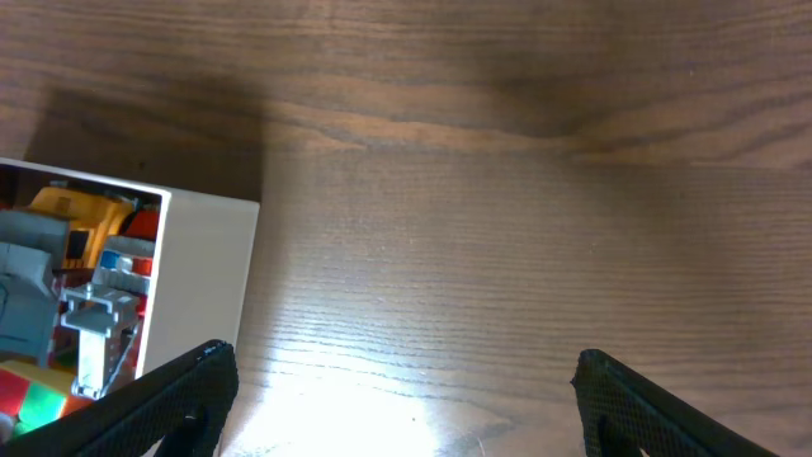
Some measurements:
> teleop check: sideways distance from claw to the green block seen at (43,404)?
21.1 centimeters left
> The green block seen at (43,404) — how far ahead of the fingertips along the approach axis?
~10.2 centimeters
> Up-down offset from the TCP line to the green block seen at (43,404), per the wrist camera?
12.4 centimeters down
